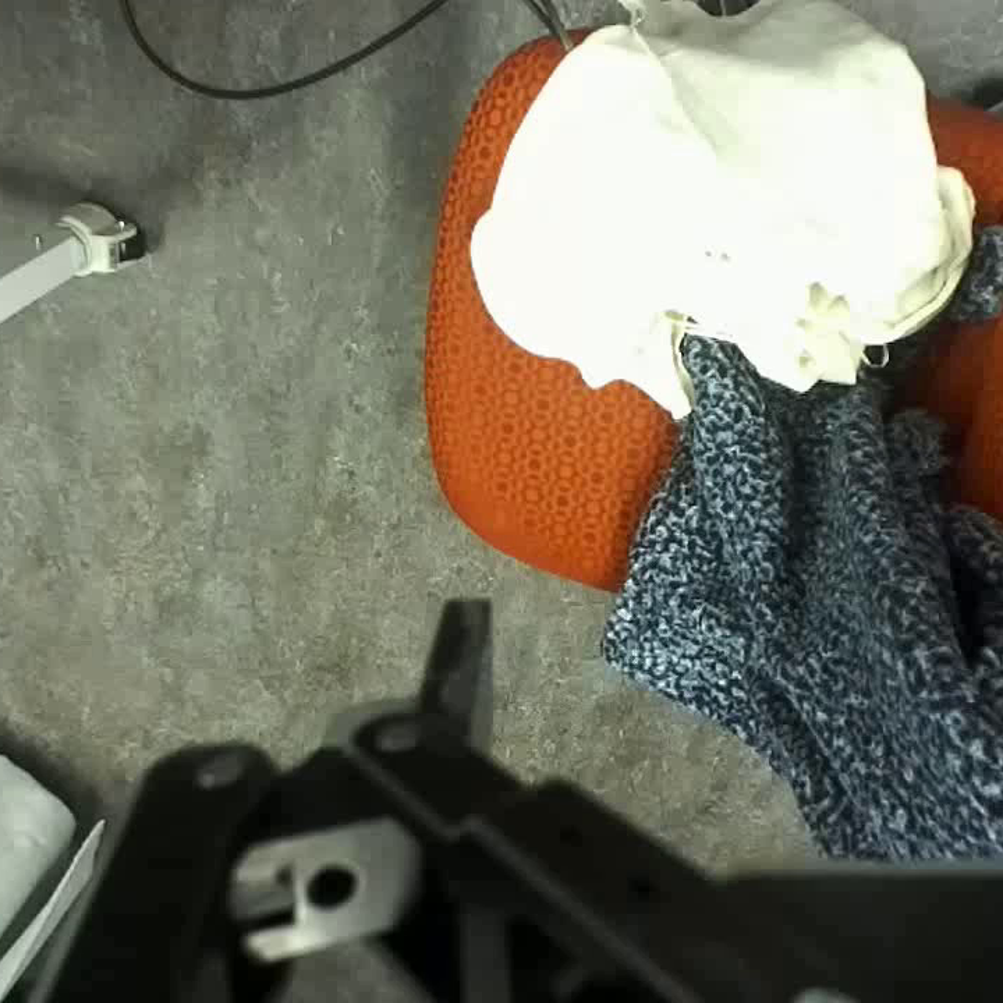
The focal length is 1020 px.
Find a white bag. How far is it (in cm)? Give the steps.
Location: (712, 209)
Opposite edges: (539, 93), (927, 318)
Apparent size = √((927 - 539)² + (318 - 93)²) = 449 px
Actual size ≈ 34.1 cm
Depth = focal length · actual size / apparent size = 1020 · 34.1 / 449 = 77.5 cm
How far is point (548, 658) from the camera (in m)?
1.770
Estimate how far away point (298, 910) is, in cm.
11.4
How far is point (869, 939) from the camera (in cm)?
8.7
